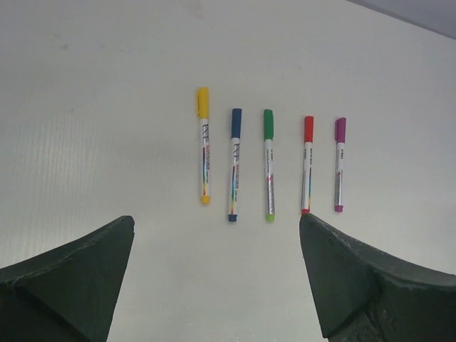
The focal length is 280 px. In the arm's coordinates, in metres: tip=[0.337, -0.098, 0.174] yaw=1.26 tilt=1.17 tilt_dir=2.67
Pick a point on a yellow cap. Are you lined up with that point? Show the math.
Yellow cap: at (203, 92)
Spot straight below the gripper: (169, 240)
Offset right in the picture ≈ 0.027 m
Offset up in the picture ≈ 0.176 m
Picture right, in the arm's axes = (cos(yaw), sin(yaw)) = (cos(1.26), sin(1.26)) = (0.306, 0.952)
Picture up, in the arm's axes = (-sin(yaw), cos(yaw)) = (-0.952, 0.306)
Move = offset right × picture right + offset up × picture up = 0.027 × (0.306, 0.952) + 0.176 × (-0.952, 0.306) = (-0.159, 0.080) m
New position = tip + move = (0.337, -0.098) + (-0.159, 0.080) = (0.178, -0.018) m
Distance to move = √((-0.159)² + 0.080²) = 0.178 m
Lined up (within 0.02 m)? 0.178 ≥ 0.02, so no
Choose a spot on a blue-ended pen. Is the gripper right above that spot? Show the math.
Blue-ended pen: at (236, 115)
Spot straight below the gripper: (169, 240)
Offset right in the picture ≈ 0.069 m
Offset up in the picture ≈ 0.151 m
Picture right, in the arm's axes = (cos(yaw), sin(yaw)) = (cos(1.26), sin(1.26)) = (0.306, 0.952)
Picture up, in the arm's axes = (-sin(yaw), cos(yaw)) = (-0.952, 0.306)
Move = offset right × picture right + offset up × picture up = 0.069 × (0.306, 0.952) + 0.151 × (-0.952, 0.306) = (-0.123, 0.112) m
New position = tip + move = (0.337, -0.098) + (-0.123, 0.112) = (0.214, 0.014) m
Distance to move = √((-0.123)² + 0.112²) = 0.166 m
Lined up (within 0.02 m)? 0.166 ≥ 0.02, so no
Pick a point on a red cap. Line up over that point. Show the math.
Red cap: at (309, 119)
Spot straight below the gripper: (169, 240)
Offset right in the picture ≈ 0.177 m
Offset up in the picture ≈ 0.167 m
Picture right, in the arm's axes = (cos(yaw), sin(yaw)) = (cos(1.26), sin(1.26)) = (0.306, 0.952)
Picture up, in the arm's axes = (-sin(yaw), cos(yaw)) = (-0.952, 0.306)
Move = offset right × picture right + offset up × picture up = 0.177 × (0.306, 0.952) + 0.167 × (-0.952, 0.306) = (-0.105, 0.220) m
New position = tip + move = (0.337, -0.098) + (-0.105, 0.220) = (0.232, 0.122) m
Distance to move = √((-0.105)² + 0.220²) = 0.244 m
Lined up before the move (within 0.02 m)? 0.244 ≥ 0.02, so no
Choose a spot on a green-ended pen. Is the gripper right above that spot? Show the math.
Green-ended pen: at (268, 117)
Spot straight below the gripper: (169, 240)
Offset right in the picture ≈ 0.113 m
Offset up in the picture ≈ 0.158 m
Picture right, in the arm's axes = (cos(yaw), sin(yaw)) = (cos(1.26), sin(1.26)) = (0.306, 0.952)
Picture up, in the arm's axes = (-sin(yaw), cos(yaw)) = (-0.952, 0.306)
Move = offset right × picture right + offset up × picture up = 0.113 × (0.306, 0.952) + 0.158 × (-0.952, 0.306) = (-0.116, 0.156) m
New position = tip + move = (0.337, -0.098) + (-0.116, 0.156) = (0.221, 0.058) m
Distance to move = √((-0.116)² + 0.156²) = 0.194 m
Lined up (within 0.02 m)? 0.194 ≥ 0.02, so no
